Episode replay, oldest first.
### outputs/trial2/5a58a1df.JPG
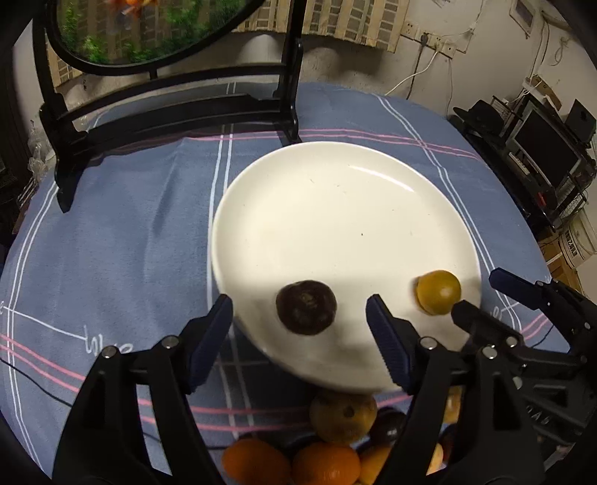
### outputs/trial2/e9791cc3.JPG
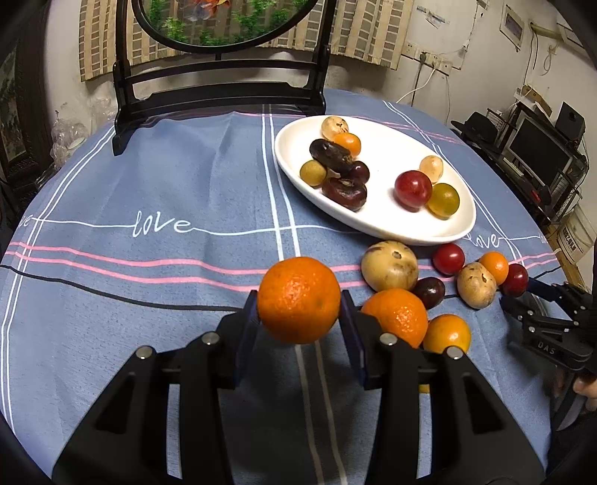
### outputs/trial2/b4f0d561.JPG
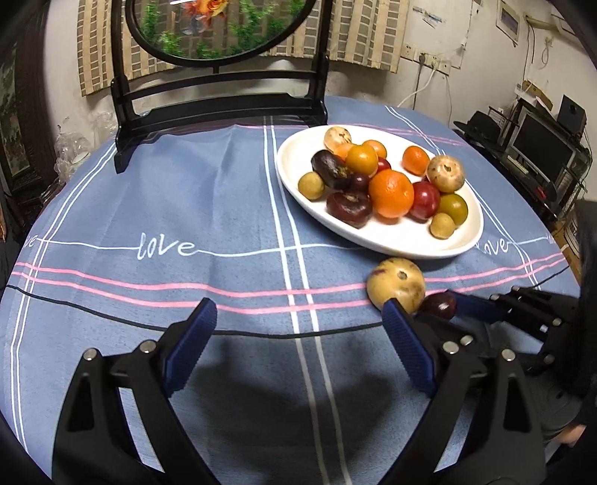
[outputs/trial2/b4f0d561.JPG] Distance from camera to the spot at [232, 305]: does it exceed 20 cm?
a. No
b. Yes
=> a. No
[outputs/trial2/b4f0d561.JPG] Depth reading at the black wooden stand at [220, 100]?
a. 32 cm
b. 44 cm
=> a. 32 cm
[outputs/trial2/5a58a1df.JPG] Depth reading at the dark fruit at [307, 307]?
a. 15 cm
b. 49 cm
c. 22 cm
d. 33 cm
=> a. 15 cm
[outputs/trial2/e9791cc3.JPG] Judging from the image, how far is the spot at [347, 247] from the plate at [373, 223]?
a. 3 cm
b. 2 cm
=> a. 3 cm
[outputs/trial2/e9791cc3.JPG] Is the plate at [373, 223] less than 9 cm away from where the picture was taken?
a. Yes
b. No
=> b. No
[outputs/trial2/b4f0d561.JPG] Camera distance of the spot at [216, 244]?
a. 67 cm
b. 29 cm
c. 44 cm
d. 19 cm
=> d. 19 cm
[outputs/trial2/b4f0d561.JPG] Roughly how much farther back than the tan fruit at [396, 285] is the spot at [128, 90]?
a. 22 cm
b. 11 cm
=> b. 11 cm
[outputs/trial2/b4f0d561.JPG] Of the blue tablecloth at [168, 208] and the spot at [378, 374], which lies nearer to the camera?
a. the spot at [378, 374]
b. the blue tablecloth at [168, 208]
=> a. the spot at [378, 374]
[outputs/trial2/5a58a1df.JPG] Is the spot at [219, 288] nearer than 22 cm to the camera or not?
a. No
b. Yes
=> b. Yes
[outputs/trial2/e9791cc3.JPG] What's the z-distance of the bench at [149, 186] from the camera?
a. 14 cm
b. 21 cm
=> b. 21 cm
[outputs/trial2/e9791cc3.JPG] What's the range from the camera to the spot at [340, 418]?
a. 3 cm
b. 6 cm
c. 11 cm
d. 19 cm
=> c. 11 cm
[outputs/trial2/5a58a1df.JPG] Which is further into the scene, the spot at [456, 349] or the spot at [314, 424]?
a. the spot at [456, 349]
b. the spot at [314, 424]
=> a. the spot at [456, 349]
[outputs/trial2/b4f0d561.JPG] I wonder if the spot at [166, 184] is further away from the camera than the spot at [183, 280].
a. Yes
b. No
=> a. Yes
